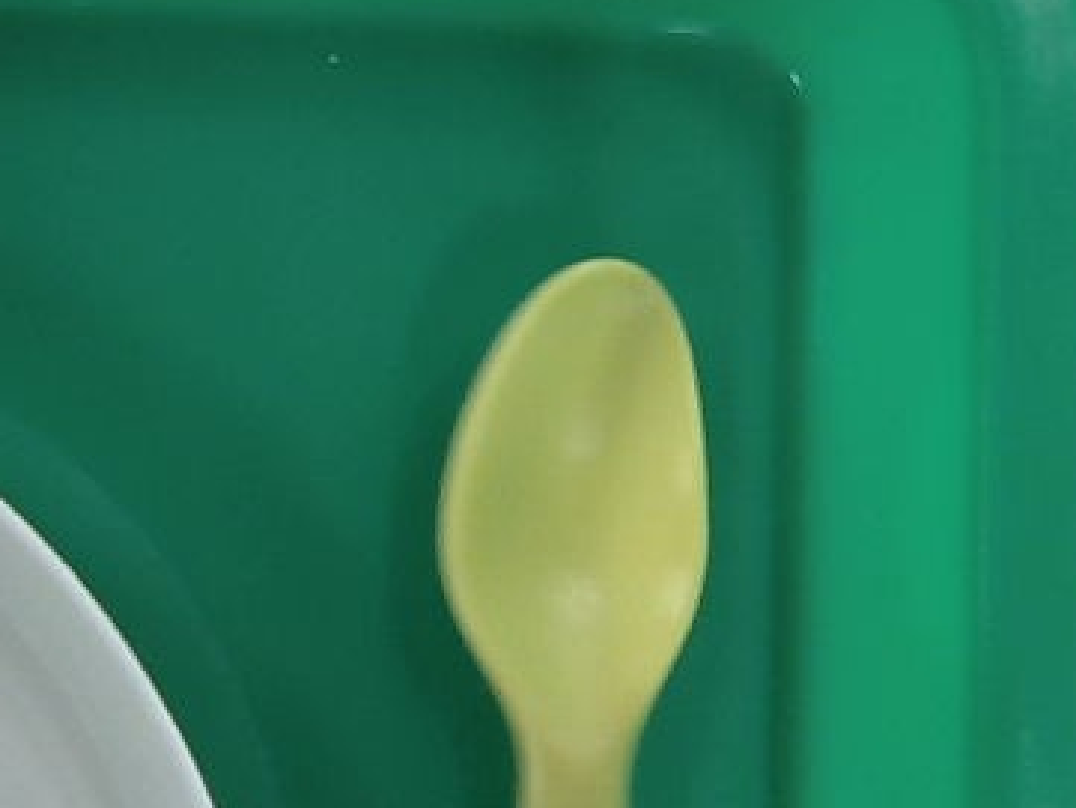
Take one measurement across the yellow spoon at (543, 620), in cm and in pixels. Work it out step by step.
True size ≈ 2.8 cm
Edge pixels: (457, 620), (690, 620)
Size in pixels = 690 − 457 = 233 px
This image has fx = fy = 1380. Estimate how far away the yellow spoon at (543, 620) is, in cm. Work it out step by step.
Depth = focal length × true size / size in pixels = 1380 × 2.8 / 233 = 16.6 cm
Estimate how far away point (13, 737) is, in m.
0.164
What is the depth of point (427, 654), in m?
0.171
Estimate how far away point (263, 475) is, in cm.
17.3
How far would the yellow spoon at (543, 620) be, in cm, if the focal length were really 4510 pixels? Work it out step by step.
Depth = focal length × true size / size in pixels = 4510 × 2.8 / 233 = 54.2 cm
